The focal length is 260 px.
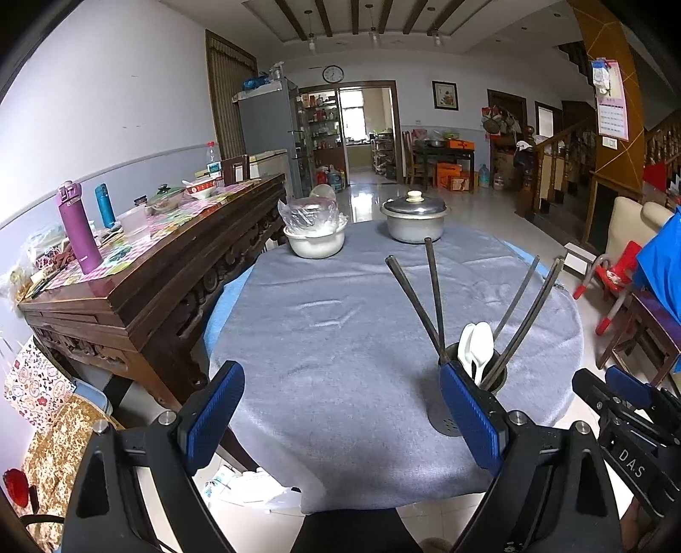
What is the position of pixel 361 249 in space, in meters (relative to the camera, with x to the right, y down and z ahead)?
(0.062, -0.126, 0.759)

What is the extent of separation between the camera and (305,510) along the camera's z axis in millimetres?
273

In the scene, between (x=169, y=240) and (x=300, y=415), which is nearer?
(x=300, y=415)

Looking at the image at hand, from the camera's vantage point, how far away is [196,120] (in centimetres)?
172.4

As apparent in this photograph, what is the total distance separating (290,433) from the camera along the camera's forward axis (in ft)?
1.008

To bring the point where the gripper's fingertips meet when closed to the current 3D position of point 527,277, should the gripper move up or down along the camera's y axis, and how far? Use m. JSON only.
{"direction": "up", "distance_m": 0.052}

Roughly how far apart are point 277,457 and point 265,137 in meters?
3.220

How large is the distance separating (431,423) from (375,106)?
205.74 inches

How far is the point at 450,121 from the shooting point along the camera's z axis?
3776 mm

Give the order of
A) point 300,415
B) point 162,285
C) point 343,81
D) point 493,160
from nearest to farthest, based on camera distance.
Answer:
point 300,415 → point 162,285 → point 343,81 → point 493,160

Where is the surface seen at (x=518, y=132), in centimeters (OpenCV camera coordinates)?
(362.0, -322.8, 362.6)

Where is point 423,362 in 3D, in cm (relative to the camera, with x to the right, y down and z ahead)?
(13.2, 11.1, 38.7)

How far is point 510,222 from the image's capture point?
8.290ft

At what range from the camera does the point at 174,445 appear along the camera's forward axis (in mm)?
58

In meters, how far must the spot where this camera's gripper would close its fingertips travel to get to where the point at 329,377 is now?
0.272

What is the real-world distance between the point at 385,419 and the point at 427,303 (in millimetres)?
270

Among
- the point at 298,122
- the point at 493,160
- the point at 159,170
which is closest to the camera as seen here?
the point at 159,170

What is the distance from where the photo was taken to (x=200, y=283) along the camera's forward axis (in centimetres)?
54.5

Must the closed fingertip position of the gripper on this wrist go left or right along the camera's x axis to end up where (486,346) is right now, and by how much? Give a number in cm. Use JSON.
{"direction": "right", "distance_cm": 16.2}

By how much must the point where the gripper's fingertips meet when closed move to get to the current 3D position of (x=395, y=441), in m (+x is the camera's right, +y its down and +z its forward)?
(0.070, 0.153, 0.154)

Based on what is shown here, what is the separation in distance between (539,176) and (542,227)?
0.676m

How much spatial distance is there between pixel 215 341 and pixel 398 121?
4.876 meters

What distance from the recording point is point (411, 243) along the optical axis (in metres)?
0.756

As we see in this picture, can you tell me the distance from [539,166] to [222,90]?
3821 millimetres

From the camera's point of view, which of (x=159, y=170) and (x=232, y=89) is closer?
(x=159, y=170)

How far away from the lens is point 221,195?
766 mm

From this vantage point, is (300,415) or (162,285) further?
(162,285)
